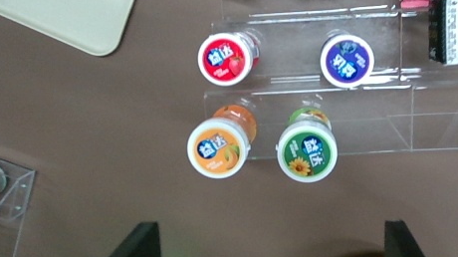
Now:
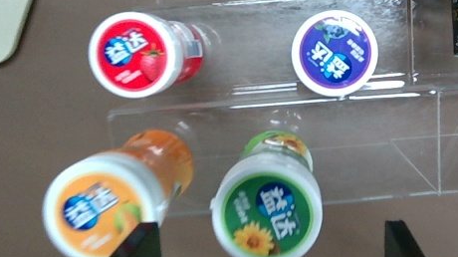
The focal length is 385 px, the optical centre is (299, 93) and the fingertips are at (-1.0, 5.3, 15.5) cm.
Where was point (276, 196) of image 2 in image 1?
[312, 143]
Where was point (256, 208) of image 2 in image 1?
[301, 150]
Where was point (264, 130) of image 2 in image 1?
[300, 107]
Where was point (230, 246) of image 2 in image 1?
[286, 170]
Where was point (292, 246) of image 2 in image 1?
[320, 171]
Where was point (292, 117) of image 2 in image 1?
[317, 98]
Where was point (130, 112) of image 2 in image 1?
[217, 93]
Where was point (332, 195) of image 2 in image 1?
[343, 149]
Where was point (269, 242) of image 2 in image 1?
[307, 168]
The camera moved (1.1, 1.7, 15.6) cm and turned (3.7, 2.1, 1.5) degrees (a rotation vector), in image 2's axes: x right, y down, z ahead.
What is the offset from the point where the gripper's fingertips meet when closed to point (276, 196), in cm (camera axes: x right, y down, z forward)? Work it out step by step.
Same point in image 1: (312, 143)
Lens distortion: small
With the camera's turn undone = (312, 143) rotated by (-3.7, -2.1, -1.5) degrees = (300, 168)
Parallax in y = 168 - 196 = -28 px
Pixels from centre = 168 - 93 = 75 px
Depth = (focal length × move down - pixels from centre × move ahead) / parallax = (385 × 1.7 - 75 × 15.6) / (-28) = (654.5 - 1170) / (-28) = -515.5 / (-28) = 18.4 cm
Right of the camera = (x - centre x) × depth / focal length = (276 - 299) × 18.4 / 385 = -1.1 cm
Down from the camera = (y - centre y) × depth / focal length = (196 - 93) × 18.4 / 385 = 4.9 cm
Offset = (right, down, depth) - fingertips = (-1.1, 4.9, 18.4) - (-1.0, 5.3, 15.5) = (-0.1, -0.4, 2.9) cm
Between the fingers? no
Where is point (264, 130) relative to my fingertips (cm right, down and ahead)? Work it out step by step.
Same point in image 1: (300, 107)
Lens distortion: small, but the shift is too small to rely on once the turn is undone
Depth ≈ 27.1 cm
Right of the camera = (x - centre x) × depth / focal length = (264 - 299) × 27.1 / 385 = -2.5 cm
Down from the camera = (y - centre y) × depth / focal length = (130 - 93) × 27.1 / 385 = 2.6 cm
Offset = (right, down, depth) - fingertips = (-2.5, 2.6, 27.1) - (-1.0, 5.3, 15.5) = (-1.5, -2.7, 11.6) cm
Between the fingers? no
